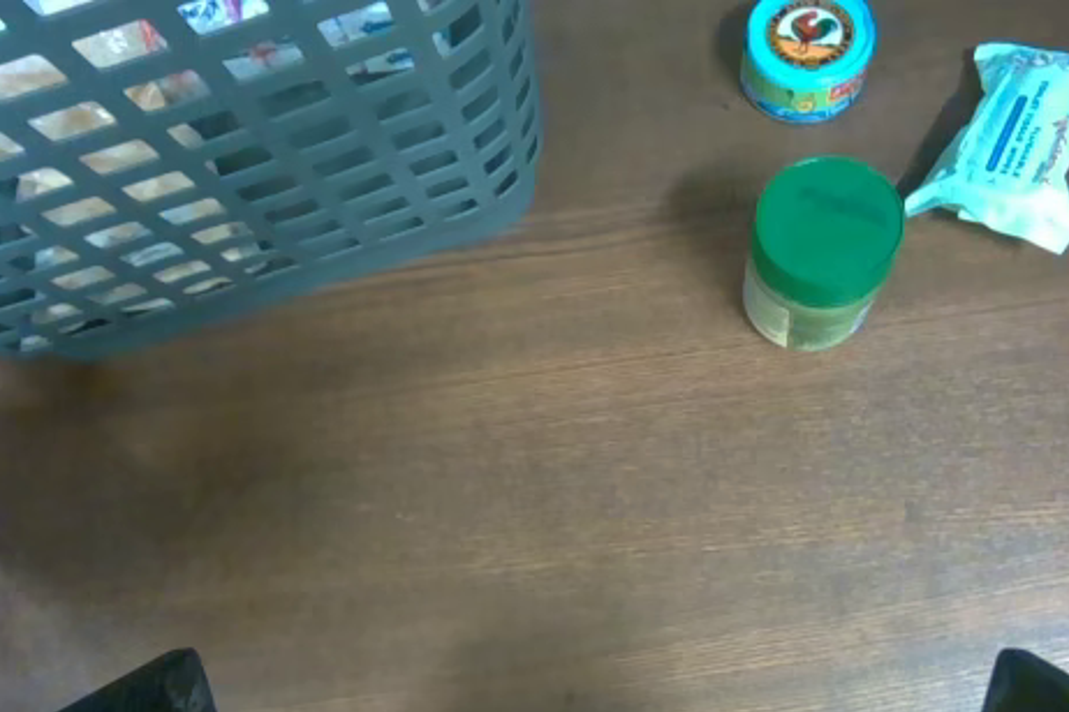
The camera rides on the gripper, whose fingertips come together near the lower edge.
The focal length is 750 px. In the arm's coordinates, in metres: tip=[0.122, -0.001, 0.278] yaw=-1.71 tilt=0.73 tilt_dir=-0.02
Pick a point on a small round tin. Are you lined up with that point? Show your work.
Small round tin: pixel (811, 35)
Spot straight below the gripper: (666, 655)
Gap right in the picture ≈ 0.089 m
Gap up in the picture ≈ 0.337 m
Picture right, in the arm's axes = (cos(yaw), sin(yaw)) = (cos(-1.71), sin(-1.71)) = (-0.139, -0.990)
Picture up, in the arm's axes = (-sin(yaw), cos(yaw)) = (0.990, -0.139)
Move = gap right · picture right + gap up · picture up = 0.089 · (-0.139, -0.990) + 0.337 · (0.990, -0.139) = (0.321, -0.135) m
New position = tip + move = (0.122, -0.001) + (0.321, -0.135) = (0.443, -0.136) m
Length of the move = √(0.321² + (-0.135)²) = 0.348 m
Lined up (within 0.02 m)? 0.348 ≥ 0.02, so no
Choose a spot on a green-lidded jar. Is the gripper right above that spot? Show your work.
Green-lidded jar: pixel (827, 223)
Spot straight below the gripper: (666, 655)
Gap right in the picture ≈ 0.077 m
Gap up in the picture ≈ 0.185 m
Picture right, in the arm's axes = (cos(yaw), sin(yaw)) = (cos(-1.71), sin(-1.71)) = (-0.139, -0.990)
Picture up, in the arm's axes = (-sin(yaw), cos(yaw)) = (0.990, -0.139)
Move = gap right · picture right + gap up · picture up = 0.077 · (-0.139, -0.990) + 0.185 · (0.990, -0.139) = (0.172, -0.102) m
New position = tip + move = (0.122, -0.001) + (0.172, -0.102) = (0.294, -0.103) m
Length of the move = √(0.172² + (-0.102)²) = 0.200 m
Lined up (within 0.02 m)? 0.200 ≥ 0.02, so no
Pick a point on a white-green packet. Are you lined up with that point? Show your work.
White-green packet: pixel (1053, 91)
Spot straight below the gripper: (666, 655)
Gap right in the picture ≈ 0.213 m
Gap up in the picture ≈ 0.288 m
Picture right, in the arm's axes = (cos(yaw), sin(yaw)) = (cos(-1.71), sin(-1.71)) = (-0.139, -0.990)
Picture up, in the arm's axes = (-sin(yaw), cos(yaw)) = (0.990, -0.139)
Move = gap right · picture right + gap up · picture up = 0.213 · (-0.139, -0.990) + 0.288 · (0.990, -0.139) = (0.256, -0.251) m
New position = tip + move = (0.122, -0.001) + (0.256, -0.251) = (0.378, -0.252) m
Length of the move = √(0.256² + (-0.251)²) = 0.359 m
Lined up (within 0.02 m)? 0.359 ≥ 0.02, so no
